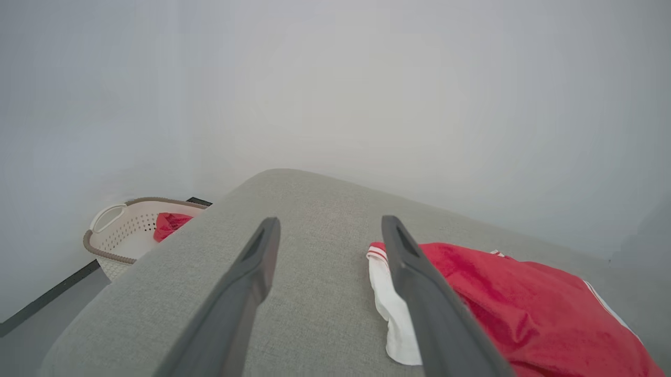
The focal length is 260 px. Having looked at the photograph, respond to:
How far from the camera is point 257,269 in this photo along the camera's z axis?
0.249 ft

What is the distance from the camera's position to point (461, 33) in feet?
1.73

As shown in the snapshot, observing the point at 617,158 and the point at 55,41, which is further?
the point at 617,158

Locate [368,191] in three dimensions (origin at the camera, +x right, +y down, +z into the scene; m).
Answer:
(0.068, 0.020, 0.497)

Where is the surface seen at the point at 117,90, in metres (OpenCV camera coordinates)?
(-0.487, -0.204, 0.561)

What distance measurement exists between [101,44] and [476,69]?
78.6cm

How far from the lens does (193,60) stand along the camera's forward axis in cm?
66.0

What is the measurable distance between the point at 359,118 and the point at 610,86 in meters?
0.55

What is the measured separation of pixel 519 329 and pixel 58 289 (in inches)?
33.23

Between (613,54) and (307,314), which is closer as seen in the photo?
(307,314)

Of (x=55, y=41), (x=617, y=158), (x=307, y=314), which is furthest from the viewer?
(x=617, y=158)

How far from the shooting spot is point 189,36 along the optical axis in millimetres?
632

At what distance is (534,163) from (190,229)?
2.468ft

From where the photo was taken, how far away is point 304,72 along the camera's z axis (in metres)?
0.63

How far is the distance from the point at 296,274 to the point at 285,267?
0.02 metres

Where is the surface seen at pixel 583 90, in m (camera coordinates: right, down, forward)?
(0.542, -0.196, 0.526)

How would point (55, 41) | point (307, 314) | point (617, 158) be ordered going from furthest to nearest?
point (617, 158) → point (55, 41) → point (307, 314)

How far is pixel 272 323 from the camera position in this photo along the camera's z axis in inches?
10.21

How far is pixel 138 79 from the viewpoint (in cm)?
59.8

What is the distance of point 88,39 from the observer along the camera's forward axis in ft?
1.54

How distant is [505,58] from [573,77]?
0.496 feet

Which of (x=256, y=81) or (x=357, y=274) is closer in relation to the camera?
(x=357, y=274)

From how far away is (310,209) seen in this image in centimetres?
42.7
